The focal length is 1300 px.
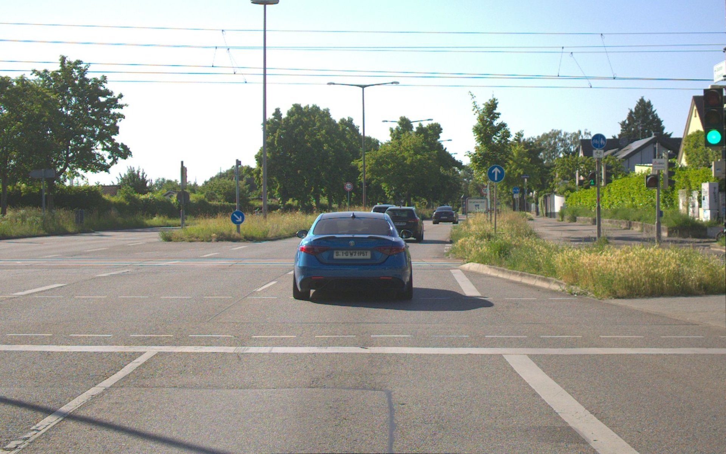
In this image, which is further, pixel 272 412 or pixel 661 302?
pixel 661 302

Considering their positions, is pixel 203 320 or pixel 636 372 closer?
pixel 636 372

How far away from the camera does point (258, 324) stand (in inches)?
632

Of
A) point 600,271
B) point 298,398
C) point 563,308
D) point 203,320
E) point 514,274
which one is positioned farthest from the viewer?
point 514,274

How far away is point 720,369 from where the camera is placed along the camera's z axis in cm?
1219

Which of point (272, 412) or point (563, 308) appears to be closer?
point (272, 412)

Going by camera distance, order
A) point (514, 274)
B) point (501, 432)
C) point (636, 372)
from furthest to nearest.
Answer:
point (514, 274)
point (636, 372)
point (501, 432)

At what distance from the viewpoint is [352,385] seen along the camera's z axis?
1097 centimetres

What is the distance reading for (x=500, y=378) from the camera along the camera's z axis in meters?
11.4

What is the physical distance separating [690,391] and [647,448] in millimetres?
2745

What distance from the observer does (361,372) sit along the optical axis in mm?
11623

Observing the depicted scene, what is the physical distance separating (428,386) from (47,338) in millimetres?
5274

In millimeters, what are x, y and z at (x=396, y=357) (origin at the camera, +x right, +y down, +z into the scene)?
(362, 1349, 13018)

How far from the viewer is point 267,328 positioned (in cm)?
1559

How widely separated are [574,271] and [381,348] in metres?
10.5

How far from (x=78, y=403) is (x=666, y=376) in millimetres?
5223

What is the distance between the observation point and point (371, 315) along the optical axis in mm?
17373

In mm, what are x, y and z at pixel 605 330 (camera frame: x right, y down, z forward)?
(2951, 1293, 15592)

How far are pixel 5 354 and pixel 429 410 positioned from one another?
200 inches

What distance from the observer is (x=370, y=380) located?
1108 cm

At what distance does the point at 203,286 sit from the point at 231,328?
24.9 feet

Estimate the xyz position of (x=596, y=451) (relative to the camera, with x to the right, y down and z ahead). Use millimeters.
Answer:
(1441, 1393, 7919)

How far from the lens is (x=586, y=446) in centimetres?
819
